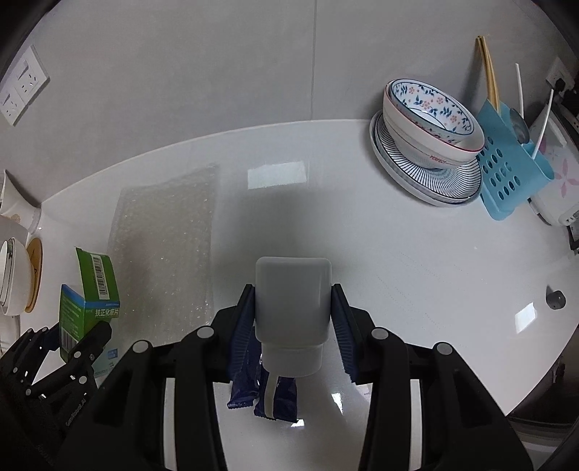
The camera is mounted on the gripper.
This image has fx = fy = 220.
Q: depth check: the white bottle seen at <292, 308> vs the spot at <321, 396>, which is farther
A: The spot at <321, 396> is the more distant one.
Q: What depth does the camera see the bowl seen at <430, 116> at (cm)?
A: It's 26.4 centimetres away.
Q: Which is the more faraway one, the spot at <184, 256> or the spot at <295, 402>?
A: My answer is the spot at <184, 256>.
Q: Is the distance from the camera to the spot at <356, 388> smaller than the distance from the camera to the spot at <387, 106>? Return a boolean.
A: True
